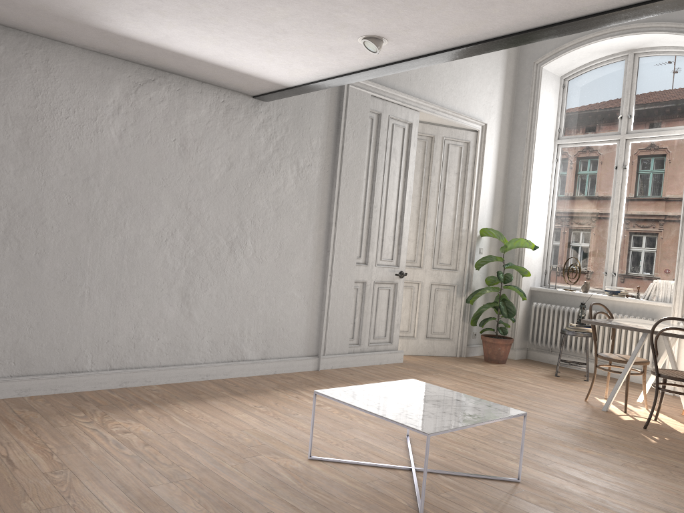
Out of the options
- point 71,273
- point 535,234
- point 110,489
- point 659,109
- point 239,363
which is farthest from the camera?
point 535,234

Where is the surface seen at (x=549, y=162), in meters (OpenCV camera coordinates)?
(2.73, -1.30, 7.79)

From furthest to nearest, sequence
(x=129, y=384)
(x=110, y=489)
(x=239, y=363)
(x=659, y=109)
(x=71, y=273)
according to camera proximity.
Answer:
(x=659, y=109), (x=239, y=363), (x=129, y=384), (x=71, y=273), (x=110, y=489)

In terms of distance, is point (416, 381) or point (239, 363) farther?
point (239, 363)

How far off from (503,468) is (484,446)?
1.28 feet

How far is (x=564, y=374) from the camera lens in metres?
6.84

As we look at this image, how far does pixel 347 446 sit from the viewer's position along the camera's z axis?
12.0 ft

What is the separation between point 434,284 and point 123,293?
12.8ft

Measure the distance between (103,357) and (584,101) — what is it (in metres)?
6.46

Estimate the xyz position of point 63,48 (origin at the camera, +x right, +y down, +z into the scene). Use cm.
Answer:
(-194, -148, 411)

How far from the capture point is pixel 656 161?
22.7 feet

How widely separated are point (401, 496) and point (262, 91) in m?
3.41

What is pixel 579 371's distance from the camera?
7154mm

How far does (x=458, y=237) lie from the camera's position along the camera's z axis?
7333 millimetres

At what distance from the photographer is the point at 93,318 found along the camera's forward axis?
439 cm

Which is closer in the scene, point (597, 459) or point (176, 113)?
point (597, 459)

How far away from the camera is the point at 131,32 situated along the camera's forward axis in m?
3.76

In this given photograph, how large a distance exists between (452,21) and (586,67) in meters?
5.26

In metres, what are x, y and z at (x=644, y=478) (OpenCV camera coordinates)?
(1.82, 1.30, 3.55)

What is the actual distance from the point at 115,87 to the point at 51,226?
44.2 inches

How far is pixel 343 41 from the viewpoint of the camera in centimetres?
357

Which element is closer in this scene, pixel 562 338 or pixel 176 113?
pixel 176 113

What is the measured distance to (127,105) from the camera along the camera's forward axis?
4439 mm
